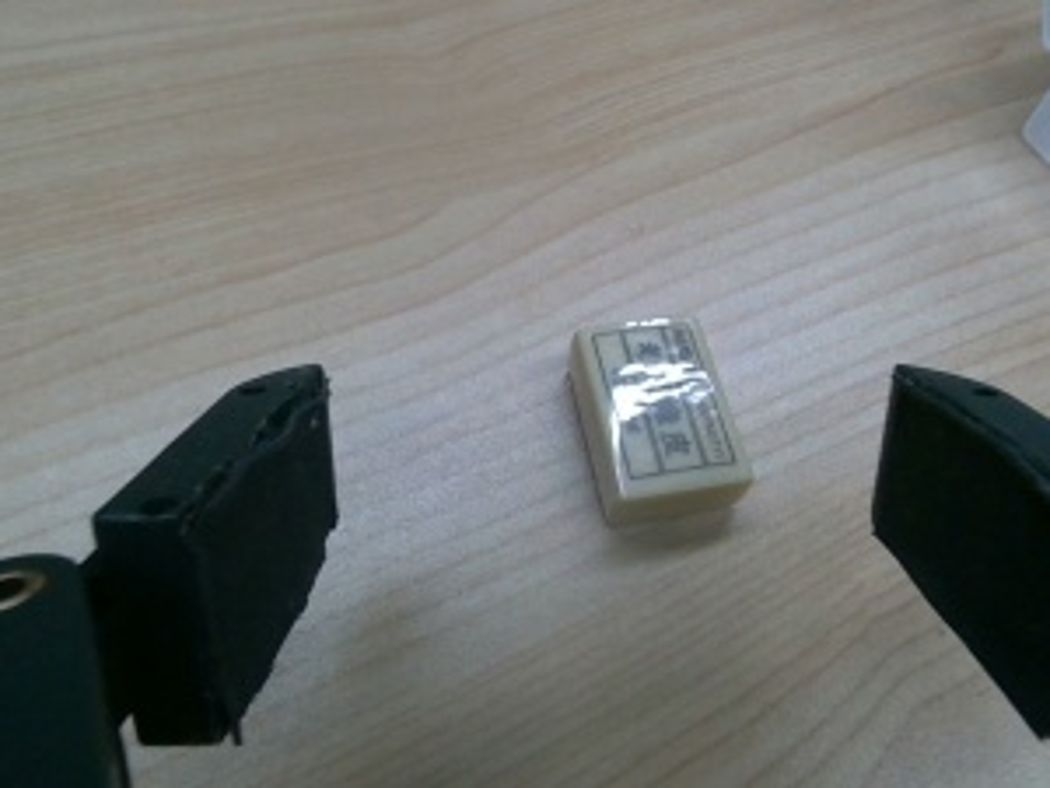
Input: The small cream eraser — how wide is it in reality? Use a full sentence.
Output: The small cream eraser is roughly 24 mm across.
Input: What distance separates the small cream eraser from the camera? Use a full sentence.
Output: In this image, the depth of the small cream eraser is roughly 121 mm.
